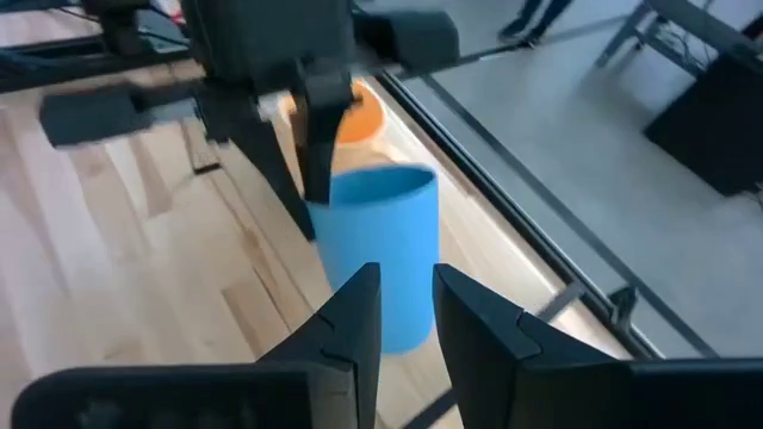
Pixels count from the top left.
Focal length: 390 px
In this image, how far are the gripper's fingertips from the blue cup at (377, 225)? No need to be exact.
Answer:
About 9 centimetres.
